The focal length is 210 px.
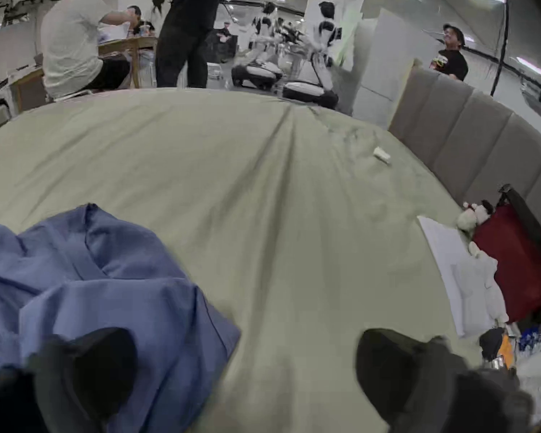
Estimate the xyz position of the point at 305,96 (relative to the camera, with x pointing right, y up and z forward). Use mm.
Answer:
(456, 1457, 2235)

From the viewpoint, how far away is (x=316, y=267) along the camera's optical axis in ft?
0.639

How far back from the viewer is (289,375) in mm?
120

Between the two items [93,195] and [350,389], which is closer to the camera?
[350,389]

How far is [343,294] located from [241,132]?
0.333 m

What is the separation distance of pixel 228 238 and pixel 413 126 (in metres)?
0.823

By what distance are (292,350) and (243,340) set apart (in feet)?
0.127

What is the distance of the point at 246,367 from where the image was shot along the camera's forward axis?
11.8 cm

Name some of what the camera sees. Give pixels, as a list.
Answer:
- red bag (517, 267)
- shirt (71, 281)

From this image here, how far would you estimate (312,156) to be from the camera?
1.204ft

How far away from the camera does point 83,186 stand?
195mm

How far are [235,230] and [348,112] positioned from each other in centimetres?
298.9

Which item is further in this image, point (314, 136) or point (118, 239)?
point (314, 136)

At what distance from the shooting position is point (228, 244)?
0.189m

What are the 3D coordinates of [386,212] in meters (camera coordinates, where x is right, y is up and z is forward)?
(0.185, 0.008, 0.297)

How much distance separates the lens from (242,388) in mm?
106

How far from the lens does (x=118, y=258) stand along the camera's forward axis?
0.460 ft

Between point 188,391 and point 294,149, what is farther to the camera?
point 294,149
